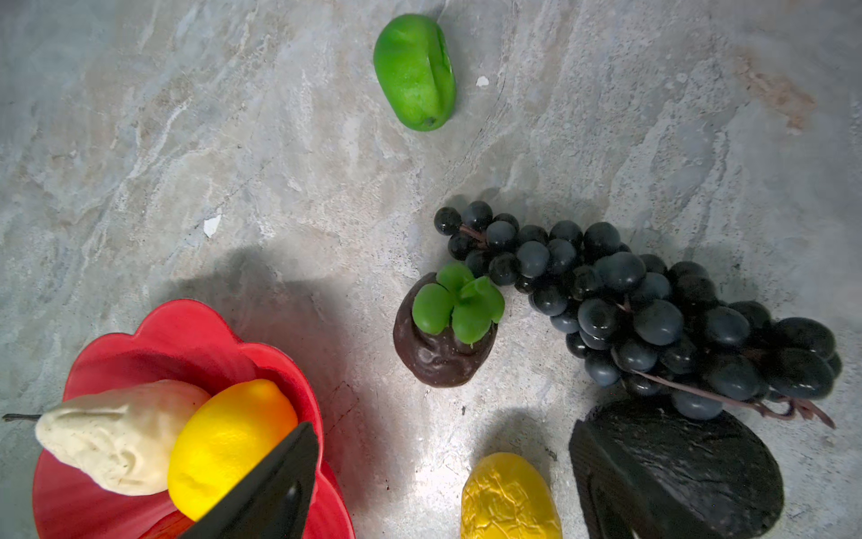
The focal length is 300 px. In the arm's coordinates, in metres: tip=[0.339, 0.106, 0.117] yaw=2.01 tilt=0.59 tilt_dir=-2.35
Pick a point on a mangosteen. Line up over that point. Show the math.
Mangosteen: pixel (438, 355)
Going straight down, the gripper lands at: (468, 379)
Gap right in the picture: about -0.014 m
Gap up in the picture: about 0.013 m
Picture right, in the arm's axes = (cos(yaw), sin(yaw)) = (cos(2.01), sin(2.01)) = (-0.425, 0.905)
Picture up, in the arm's axes = (-sin(yaw), cos(yaw)) = (-0.905, -0.425)
Move = gap right * picture right + gap up * picture up = -0.014 * (-0.425, 0.905) + 0.013 * (-0.905, -0.425) = (-0.006, -0.018) m
Goal = tip + move = (0.339, 0.106) + (-0.006, -0.018) = (0.333, 0.088) m
Distance to move = sqrt((-0.006)^2 + (-0.018)^2) = 0.019 m
Lined up already (within 0.02 m)? 0.019 < 0.02, so yes
